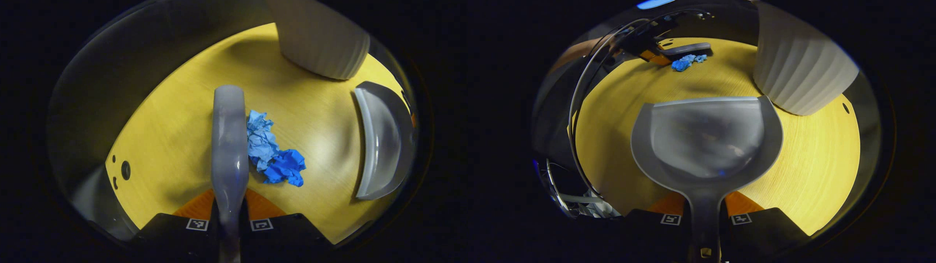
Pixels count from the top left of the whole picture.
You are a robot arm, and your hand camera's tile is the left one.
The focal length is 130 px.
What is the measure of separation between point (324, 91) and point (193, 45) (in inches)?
11.80

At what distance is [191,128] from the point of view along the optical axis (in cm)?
17.5

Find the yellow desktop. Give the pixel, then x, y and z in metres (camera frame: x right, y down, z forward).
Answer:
[169,138], at (-0.102, 0.012, 0.177)

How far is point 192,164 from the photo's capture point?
155 millimetres

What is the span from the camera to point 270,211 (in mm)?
83

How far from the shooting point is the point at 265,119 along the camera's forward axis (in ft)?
0.472

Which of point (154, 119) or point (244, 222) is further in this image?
point (154, 119)

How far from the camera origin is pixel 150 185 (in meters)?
0.157

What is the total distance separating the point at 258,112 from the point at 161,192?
0.669 feet

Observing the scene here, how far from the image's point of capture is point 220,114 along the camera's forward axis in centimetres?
12.2

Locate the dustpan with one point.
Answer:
[382,142]

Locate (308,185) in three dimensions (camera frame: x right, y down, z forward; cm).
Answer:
(9.0, 7.2, 11.5)

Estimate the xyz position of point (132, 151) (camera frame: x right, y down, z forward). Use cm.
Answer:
(-20.9, 4.7, 19.0)

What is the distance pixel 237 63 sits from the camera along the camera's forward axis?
207mm

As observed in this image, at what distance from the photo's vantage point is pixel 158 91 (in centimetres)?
22.6

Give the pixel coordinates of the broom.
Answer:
(230, 146)

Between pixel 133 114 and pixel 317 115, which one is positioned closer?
pixel 317 115

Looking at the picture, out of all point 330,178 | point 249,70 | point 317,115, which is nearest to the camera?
point 330,178

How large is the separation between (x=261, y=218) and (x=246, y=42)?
14.73 inches

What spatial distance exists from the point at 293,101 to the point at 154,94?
28.0cm
